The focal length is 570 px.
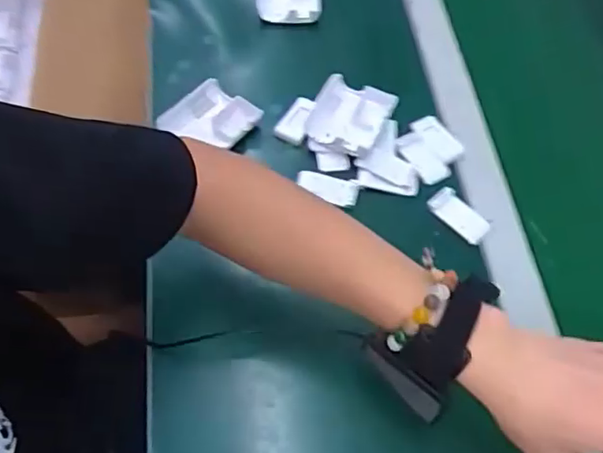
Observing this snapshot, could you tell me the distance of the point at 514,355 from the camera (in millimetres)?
345

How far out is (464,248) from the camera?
0.515m

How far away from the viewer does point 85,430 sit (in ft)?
1.466

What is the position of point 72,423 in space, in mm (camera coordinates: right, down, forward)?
(-179, 154, 445)

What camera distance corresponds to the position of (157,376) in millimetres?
450

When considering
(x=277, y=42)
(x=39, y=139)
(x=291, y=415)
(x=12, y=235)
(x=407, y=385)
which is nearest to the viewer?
(x=39, y=139)

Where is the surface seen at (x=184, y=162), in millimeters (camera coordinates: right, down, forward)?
(-74, -40, 358)

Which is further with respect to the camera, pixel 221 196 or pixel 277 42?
pixel 277 42

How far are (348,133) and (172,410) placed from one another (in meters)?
0.297

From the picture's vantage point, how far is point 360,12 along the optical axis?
711mm

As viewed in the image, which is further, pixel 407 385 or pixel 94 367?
pixel 94 367

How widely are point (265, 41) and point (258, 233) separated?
1.620 ft

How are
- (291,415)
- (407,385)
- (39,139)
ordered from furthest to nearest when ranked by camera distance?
(291,415) > (407,385) > (39,139)

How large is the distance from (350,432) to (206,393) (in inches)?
4.54

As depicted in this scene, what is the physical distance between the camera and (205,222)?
37.8 cm

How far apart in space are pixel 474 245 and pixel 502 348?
18.4 centimetres

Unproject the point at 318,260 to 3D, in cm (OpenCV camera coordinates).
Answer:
(1.1, 2.1, 35.8)

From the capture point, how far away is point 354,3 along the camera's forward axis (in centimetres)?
70.2

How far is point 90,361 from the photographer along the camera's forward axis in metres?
0.456

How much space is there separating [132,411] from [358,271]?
23.4cm

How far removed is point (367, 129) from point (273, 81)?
315 millimetres

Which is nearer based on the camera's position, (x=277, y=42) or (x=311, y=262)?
(x=311, y=262)

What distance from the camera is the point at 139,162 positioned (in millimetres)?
341
